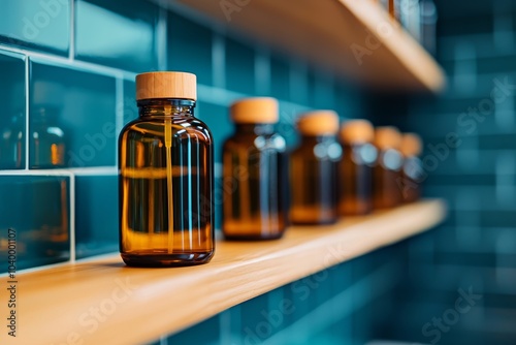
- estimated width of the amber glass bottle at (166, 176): 6.4 cm.
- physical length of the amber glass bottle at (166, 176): 13.1 cm.
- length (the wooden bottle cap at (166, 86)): 4.1 cm.
